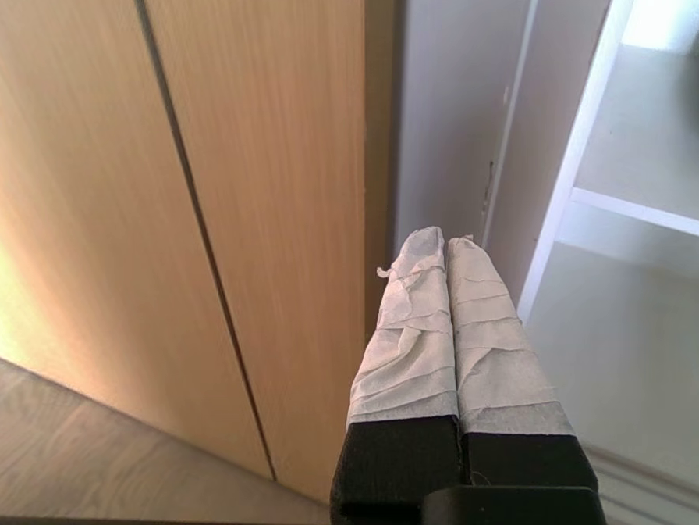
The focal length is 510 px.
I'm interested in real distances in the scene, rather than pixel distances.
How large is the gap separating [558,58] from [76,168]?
43.6cm

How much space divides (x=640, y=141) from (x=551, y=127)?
0.266 m

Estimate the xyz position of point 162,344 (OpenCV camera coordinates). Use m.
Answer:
(-0.232, 0.104, 0.660)

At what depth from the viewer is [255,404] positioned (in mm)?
690

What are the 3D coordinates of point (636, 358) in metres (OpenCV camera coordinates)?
(0.503, 0.169, 0.860)

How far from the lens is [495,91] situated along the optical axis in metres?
0.388

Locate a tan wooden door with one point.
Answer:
(127, 199)

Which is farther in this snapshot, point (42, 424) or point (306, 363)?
point (42, 424)

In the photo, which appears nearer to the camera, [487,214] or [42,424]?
[487,214]

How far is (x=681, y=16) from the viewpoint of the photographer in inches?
28.89

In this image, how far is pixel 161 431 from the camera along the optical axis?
85.6 centimetres

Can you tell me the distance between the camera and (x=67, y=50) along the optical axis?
412mm

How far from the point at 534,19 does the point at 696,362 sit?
0.773 metres

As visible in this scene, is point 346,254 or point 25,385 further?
point 25,385

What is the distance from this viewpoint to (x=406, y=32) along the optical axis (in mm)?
391

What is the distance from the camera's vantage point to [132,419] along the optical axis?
2.873 ft

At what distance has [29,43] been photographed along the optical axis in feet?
1.379

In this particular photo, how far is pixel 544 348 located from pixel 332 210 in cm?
60.6
